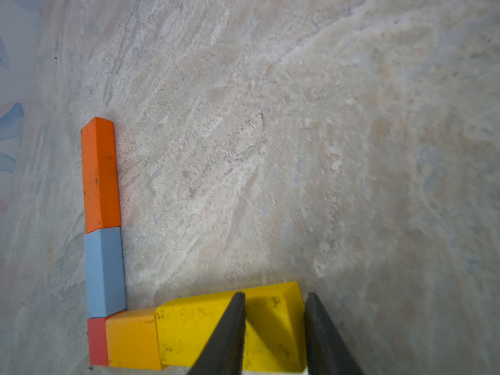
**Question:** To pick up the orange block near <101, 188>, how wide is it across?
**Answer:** Best guess: 2.9 cm.

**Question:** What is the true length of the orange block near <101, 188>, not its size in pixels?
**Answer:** 8.8 cm.

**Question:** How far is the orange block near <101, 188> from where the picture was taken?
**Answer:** The depth is 17.3 cm.

